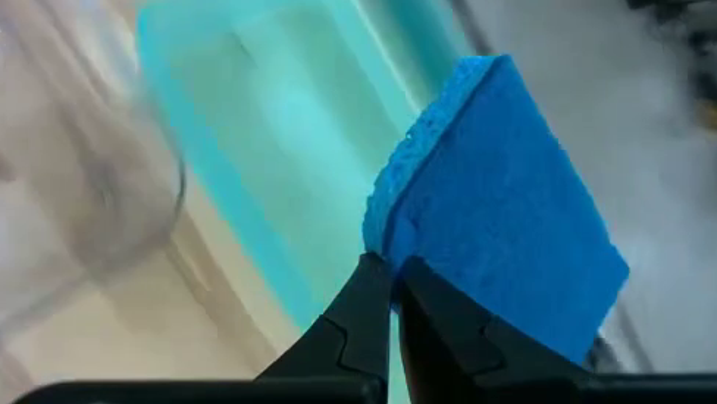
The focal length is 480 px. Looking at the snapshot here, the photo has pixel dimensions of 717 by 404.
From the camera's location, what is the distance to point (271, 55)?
12.28 inches

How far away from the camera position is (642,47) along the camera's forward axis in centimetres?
220.7

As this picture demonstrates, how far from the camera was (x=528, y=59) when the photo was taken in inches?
69.47

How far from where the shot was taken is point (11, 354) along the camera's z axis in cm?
22.1

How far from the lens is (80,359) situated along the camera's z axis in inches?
9.25

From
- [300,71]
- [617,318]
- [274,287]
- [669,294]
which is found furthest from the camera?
[669,294]

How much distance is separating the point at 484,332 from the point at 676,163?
8.529 ft

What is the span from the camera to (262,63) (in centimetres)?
30.8

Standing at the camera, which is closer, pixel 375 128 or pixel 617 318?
pixel 375 128

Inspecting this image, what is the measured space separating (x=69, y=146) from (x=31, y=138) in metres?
0.02

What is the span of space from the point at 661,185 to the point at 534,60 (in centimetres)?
89.7

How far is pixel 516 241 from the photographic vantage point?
5.51 inches

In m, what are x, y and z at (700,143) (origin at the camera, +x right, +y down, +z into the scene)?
(1.693, -0.291, 2.358)

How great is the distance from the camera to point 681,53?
7.851 feet

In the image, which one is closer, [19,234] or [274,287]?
[19,234]

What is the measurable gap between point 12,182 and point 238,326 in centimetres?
13.7

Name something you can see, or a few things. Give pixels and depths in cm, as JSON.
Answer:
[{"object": "green tray", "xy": [256, 130], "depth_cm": 30.0}, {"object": "flat blue sponge", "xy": [513, 218], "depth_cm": 13.9}]

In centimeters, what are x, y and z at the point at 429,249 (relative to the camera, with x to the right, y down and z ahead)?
(1.8, 1.2, 12.0)
